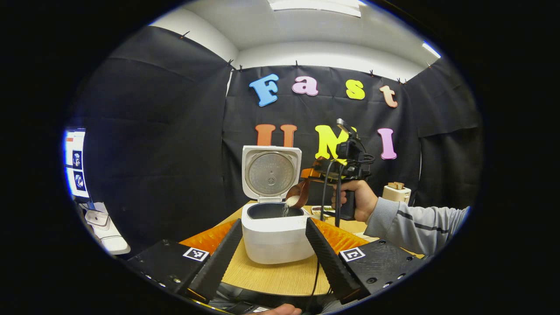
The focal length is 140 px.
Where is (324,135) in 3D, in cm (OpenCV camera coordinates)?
(35.2, -21.4, 105.7)

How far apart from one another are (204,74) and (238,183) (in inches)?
45.23

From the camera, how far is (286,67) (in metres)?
1.129

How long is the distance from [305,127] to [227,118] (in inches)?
27.04

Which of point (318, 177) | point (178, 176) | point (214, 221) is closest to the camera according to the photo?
point (318, 177)

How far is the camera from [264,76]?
1.141 metres

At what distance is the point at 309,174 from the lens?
30.5 centimetres

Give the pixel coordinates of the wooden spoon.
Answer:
[297,190]

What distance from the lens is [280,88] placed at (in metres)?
1.114

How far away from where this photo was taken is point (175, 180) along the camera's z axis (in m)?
0.704

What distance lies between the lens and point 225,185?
1105 millimetres

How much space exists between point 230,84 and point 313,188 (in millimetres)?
1326

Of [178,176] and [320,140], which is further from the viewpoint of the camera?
[320,140]

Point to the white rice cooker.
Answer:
[276,236]

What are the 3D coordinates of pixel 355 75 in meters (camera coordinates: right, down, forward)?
(0.784, -0.989, 1.054)

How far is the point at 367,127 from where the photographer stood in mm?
1005

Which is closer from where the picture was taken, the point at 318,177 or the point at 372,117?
the point at 318,177

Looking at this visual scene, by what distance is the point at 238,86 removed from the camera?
1153mm

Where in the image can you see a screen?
[75,162]

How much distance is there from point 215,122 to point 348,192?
3.774 ft
